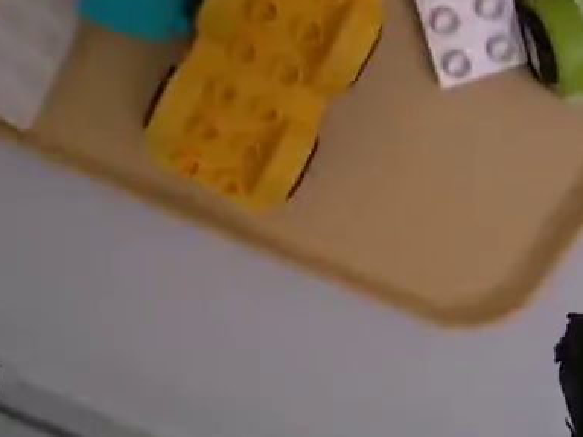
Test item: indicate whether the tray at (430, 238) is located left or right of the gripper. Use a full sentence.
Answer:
Horizontally, the tray at (430, 238) is offset from the gripper to the right.
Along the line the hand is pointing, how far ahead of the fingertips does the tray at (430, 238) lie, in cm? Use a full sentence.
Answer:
For the fingertips to be even with the tray at (430, 238), the arm must advance 13.4 cm.
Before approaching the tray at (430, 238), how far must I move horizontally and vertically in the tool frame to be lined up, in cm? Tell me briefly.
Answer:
You'd move 6.5 cm to the right and 7.5 cm down.
